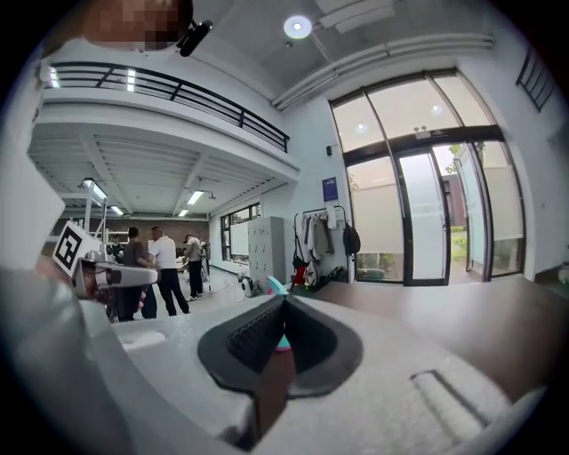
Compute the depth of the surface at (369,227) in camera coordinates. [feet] Roughly 7.4 ft
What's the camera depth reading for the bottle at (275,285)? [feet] Roughly 1.1 ft
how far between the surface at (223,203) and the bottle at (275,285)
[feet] Roughly 17.3 ft
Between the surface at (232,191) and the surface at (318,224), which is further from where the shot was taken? The surface at (232,191)
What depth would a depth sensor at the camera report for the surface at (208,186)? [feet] Roughly 10.5 ft
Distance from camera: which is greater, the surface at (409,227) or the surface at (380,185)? The surface at (380,185)
